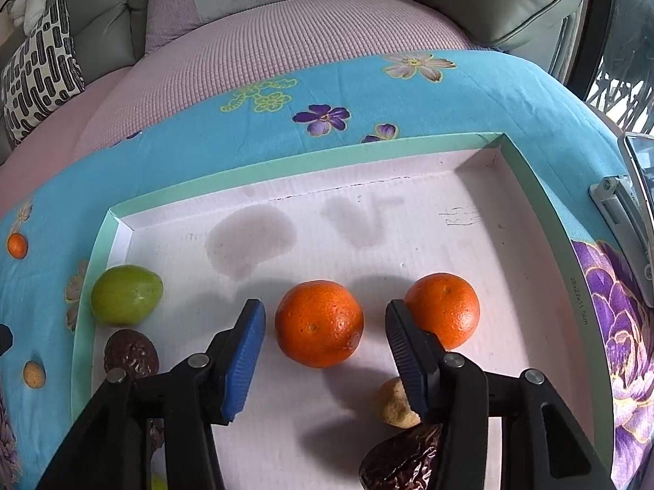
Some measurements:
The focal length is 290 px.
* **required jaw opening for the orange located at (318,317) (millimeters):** 37
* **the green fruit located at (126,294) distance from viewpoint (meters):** 0.135
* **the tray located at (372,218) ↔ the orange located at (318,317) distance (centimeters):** 7.8
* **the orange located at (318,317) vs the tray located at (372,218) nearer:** orange
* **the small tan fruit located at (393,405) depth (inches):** 3.8
